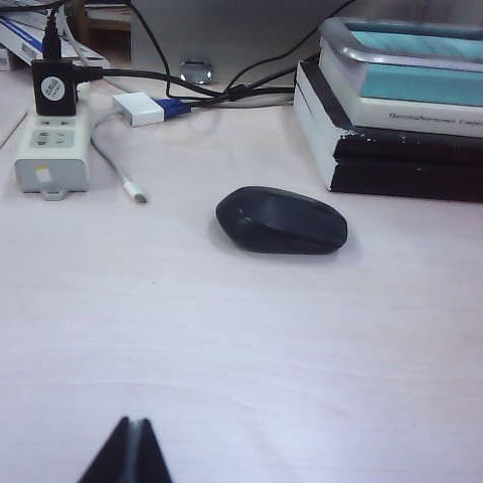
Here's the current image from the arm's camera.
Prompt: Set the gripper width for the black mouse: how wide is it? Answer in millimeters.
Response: That'd be about 48 millimetres.

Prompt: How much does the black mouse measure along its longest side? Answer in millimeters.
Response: close to 97 millimetres

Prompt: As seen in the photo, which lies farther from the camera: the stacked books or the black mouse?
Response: Probably the stacked books.

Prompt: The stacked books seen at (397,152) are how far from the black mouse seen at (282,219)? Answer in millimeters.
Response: My estimate is 155 millimetres.

